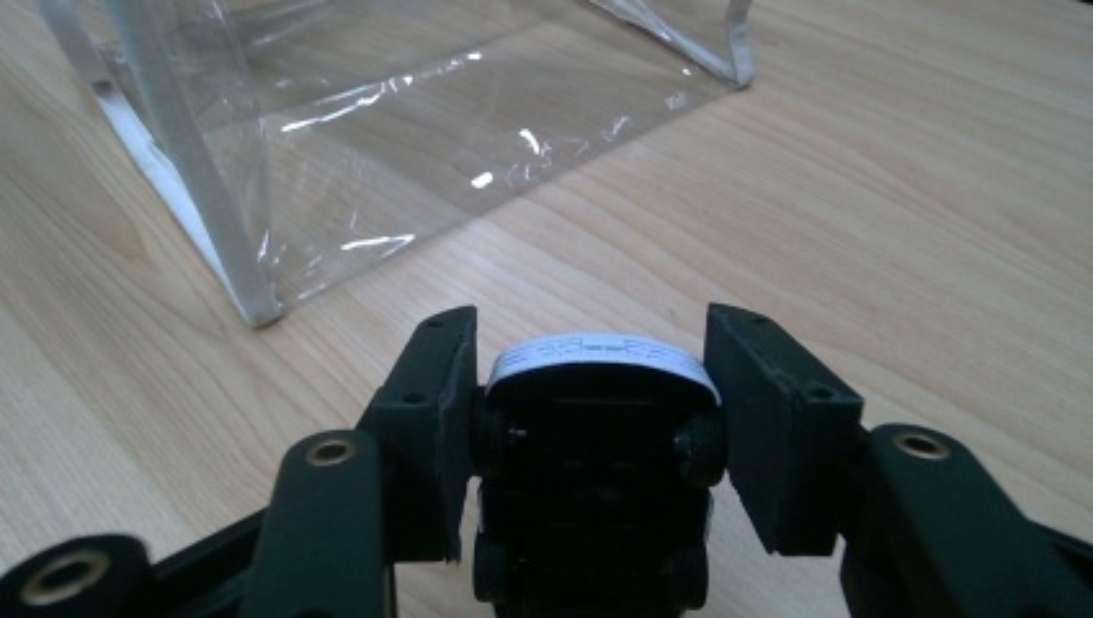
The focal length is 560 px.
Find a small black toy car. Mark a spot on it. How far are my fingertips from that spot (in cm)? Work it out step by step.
Where the fingertips would meet: pixel (589, 341), depth ≈ 11.2 cm
Small black toy car: pixel (594, 480), depth ≈ 8.7 cm
Ahead = object depth - fingertip depth = 8.7 - 11.2 = -2.5 cm
Right of the fingertips ≈ -0.1 cm
Down from the fingertips ≈ 2.0 cm
Total distance = √(ahead² + right² + down²) = √((-2.5)² + (-0.1)² + 2.0²) = 3.2 cm
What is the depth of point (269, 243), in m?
0.206
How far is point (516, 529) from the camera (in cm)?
8.9
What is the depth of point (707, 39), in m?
0.297
